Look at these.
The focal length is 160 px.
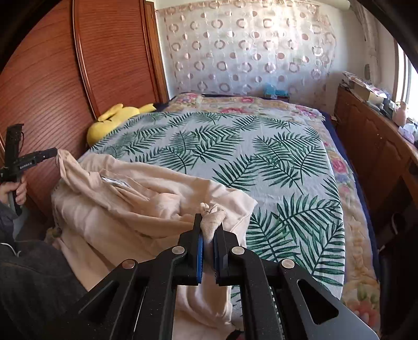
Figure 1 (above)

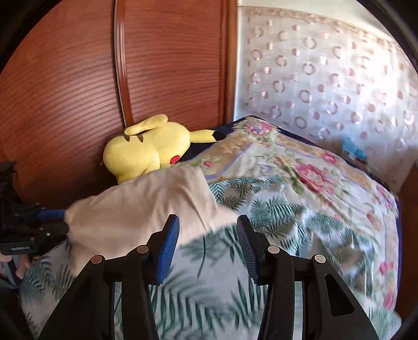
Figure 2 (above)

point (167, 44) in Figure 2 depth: 55.7 centimeters
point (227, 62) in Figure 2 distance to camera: 87.1 centimeters
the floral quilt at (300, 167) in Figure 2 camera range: 83.0 centimeters
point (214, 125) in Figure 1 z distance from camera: 40.4 centimeters
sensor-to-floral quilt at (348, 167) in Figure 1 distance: 60.6 centimeters
